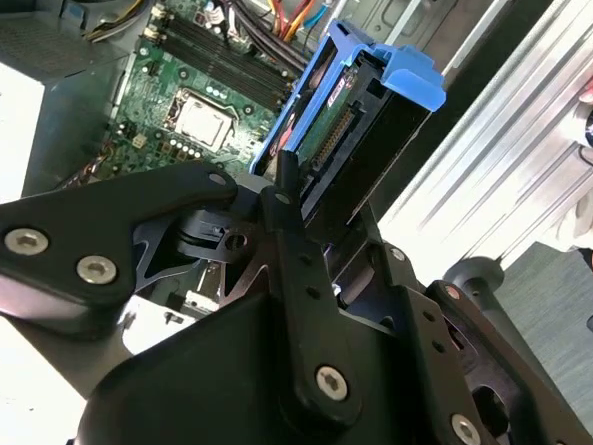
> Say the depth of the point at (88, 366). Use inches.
Around 2.5 in.
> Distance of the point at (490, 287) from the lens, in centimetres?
Around 52.7 cm.
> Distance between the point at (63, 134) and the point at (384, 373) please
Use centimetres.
Around 35.8 cm.
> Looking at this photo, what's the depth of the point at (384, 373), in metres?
Around 0.082 m.
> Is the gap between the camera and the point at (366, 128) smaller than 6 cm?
Nope.
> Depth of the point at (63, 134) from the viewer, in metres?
Around 0.340 m.
